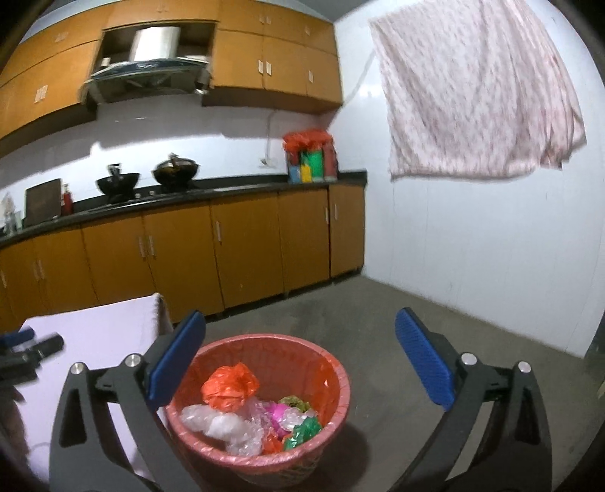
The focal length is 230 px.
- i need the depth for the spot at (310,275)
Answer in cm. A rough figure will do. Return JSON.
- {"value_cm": 162}
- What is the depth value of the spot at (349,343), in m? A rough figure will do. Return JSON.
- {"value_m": 1.09}
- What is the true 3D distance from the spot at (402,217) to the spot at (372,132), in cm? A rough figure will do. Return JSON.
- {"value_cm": 68}
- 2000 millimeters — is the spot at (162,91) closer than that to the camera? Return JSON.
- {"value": true}
